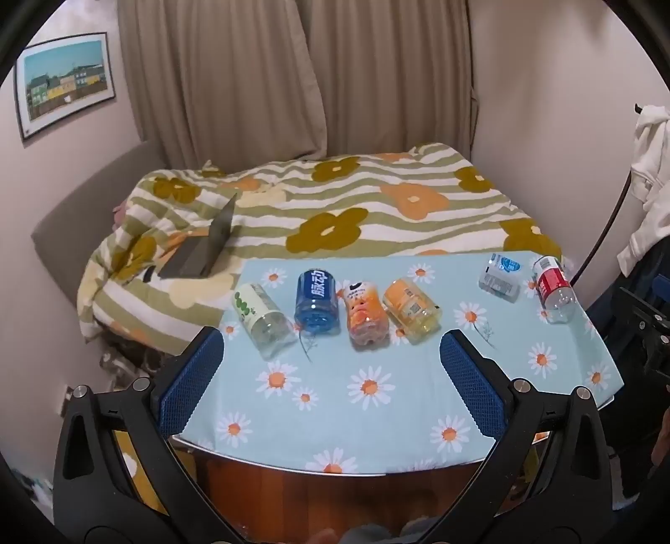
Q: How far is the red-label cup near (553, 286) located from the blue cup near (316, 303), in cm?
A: 42.6
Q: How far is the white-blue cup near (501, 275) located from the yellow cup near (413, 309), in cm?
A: 18.9
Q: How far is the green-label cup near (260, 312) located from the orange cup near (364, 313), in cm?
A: 15.2
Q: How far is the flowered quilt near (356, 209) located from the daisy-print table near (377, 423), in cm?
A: 79.0
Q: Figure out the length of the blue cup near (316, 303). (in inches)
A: 4.2
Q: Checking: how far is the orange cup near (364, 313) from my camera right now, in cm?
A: 35.1
